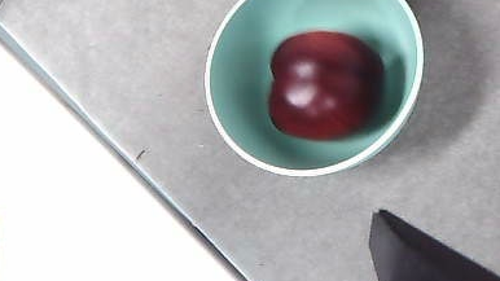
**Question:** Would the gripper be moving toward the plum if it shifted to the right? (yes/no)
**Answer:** yes

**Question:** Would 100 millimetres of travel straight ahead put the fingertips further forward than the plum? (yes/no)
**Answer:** no

